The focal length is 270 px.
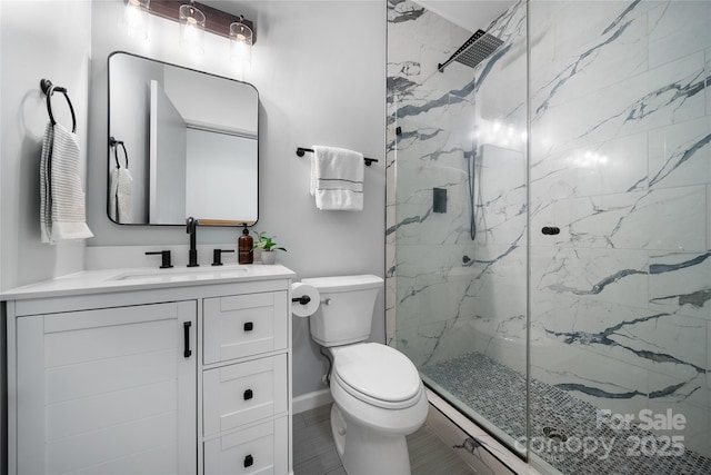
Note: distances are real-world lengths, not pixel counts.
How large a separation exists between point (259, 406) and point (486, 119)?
77.5 inches

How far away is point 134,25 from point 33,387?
146 centimetres

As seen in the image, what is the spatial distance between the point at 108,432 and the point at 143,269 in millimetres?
613

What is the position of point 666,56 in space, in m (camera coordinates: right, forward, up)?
(1.47, 1.29, 0.86)

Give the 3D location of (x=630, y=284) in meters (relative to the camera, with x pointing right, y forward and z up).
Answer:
(1.42, 1.41, -0.24)

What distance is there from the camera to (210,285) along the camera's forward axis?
955 millimetres

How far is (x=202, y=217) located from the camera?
135 cm

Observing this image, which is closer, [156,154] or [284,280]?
[284,280]

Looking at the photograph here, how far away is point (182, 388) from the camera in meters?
0.92

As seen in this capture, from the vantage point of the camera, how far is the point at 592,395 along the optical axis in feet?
5.02

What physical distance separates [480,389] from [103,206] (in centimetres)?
213

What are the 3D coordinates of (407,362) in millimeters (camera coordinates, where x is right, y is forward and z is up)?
(235, 1245, -567)

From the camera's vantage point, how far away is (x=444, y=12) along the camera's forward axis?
2043mm

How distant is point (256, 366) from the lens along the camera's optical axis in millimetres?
1036

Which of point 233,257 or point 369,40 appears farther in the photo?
point 369,40

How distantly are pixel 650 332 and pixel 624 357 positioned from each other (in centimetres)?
19

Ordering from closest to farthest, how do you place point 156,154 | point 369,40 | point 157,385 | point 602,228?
1. point 157,385
2. point 156,154
3. point 602,228
4. point 369,40

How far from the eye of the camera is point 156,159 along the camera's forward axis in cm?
128

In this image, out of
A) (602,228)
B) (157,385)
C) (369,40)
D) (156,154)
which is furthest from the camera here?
(369,40)

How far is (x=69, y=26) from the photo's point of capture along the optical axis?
102 centimetres

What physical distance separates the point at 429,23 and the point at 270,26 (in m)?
1.21

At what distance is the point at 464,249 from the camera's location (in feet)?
5.94
